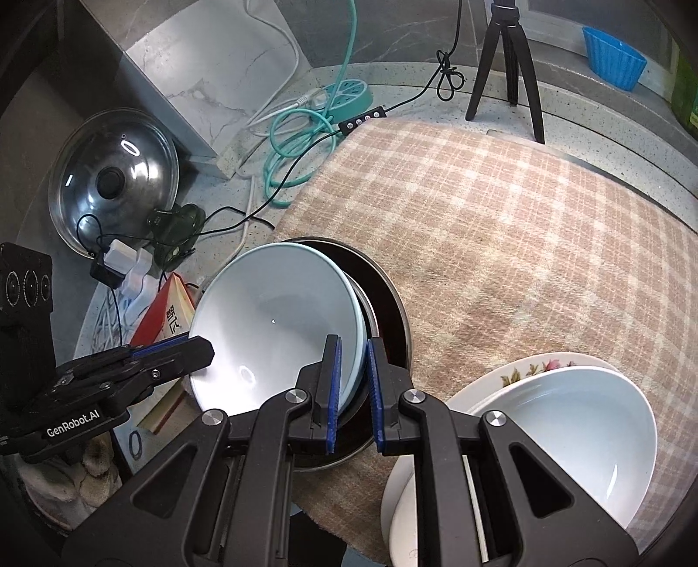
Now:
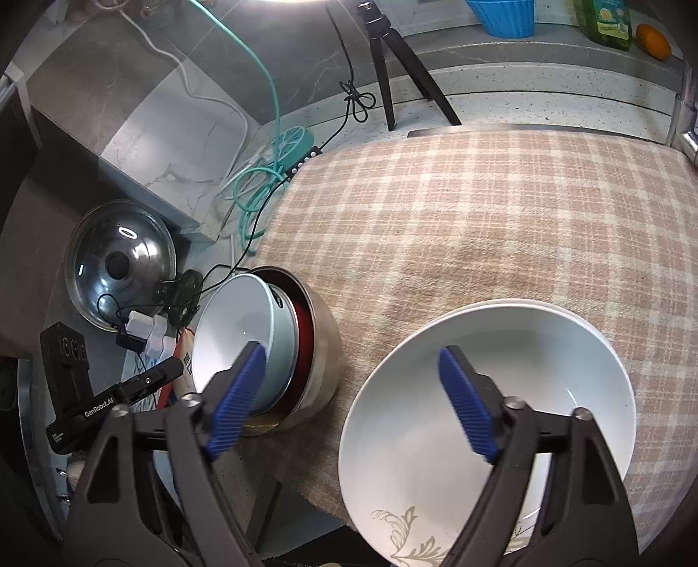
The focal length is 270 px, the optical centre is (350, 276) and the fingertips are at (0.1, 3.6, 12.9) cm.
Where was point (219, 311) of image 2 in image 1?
[248, 277]
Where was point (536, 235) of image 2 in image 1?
[610, 294]
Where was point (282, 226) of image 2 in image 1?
[328, 185]
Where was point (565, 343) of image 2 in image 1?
[624, 410]
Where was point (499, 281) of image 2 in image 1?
[573, 330]
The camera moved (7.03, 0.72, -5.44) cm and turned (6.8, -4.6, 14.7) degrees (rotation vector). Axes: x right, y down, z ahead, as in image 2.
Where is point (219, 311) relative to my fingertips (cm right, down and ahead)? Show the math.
Same point in image 1: (248, 277)
Lens distortion: too large to triangulate
Estimated depth ≈ 21.3 cm
Right of the camera ≈ -11.4 cm
Down from the camera ≈ 3.1 cm
From the fingertips = (right, down, depth) − fingertips = (-11.4, 3.1, 21.3) − (0.1, 3.6, 12.9) = (-11.5, -0.5, 8.4) cm
Is that point where the fingertips would close? no
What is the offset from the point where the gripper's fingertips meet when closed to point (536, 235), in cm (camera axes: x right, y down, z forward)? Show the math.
Same point in image 1: (610, 294)
Lens distortion: too large to triangulate
Estimated depth ≈ 17.9 cm
Right of the camera ≈ 15.1 cm
Down from the camera ≈ -3.3 cm
From the fingertips = (right, down, depth) − fingertips = (15.1, -3.3, 17.9) − (0.1, 3.6, 12.9) = (15.0, -6.9, 5.0) cm
Is that point where the fingertips would close? no
